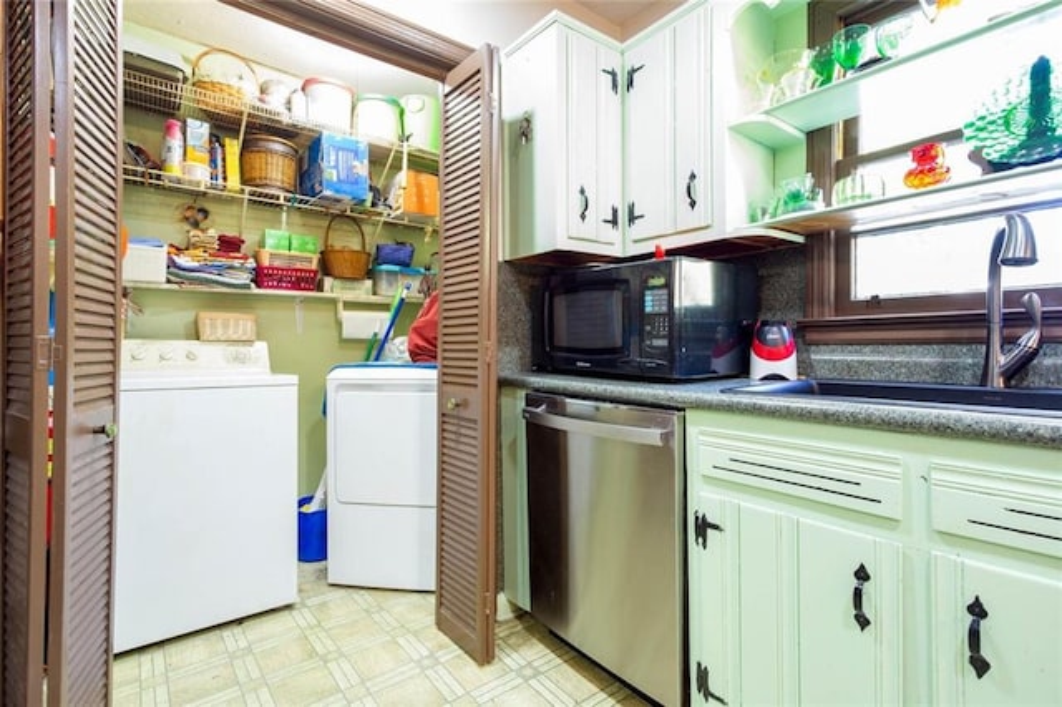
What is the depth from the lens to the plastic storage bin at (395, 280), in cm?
296.1
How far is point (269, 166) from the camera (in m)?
2.48
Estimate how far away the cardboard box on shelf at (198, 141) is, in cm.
233.4
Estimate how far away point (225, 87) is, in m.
2.30
